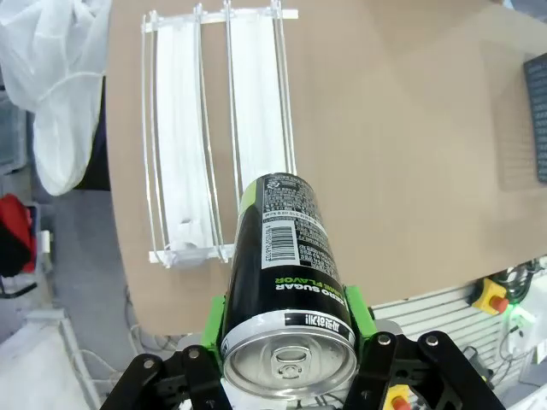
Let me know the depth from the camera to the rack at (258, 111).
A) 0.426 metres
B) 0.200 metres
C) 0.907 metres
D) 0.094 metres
A)
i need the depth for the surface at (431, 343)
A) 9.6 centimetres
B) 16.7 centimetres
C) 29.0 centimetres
A)
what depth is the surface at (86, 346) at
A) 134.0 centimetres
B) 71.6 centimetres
A)
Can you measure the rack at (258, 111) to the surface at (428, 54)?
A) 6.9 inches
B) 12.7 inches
B)
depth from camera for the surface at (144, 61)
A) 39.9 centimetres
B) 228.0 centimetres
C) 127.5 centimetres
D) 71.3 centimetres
A)
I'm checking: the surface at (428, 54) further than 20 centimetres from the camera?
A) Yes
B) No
A)
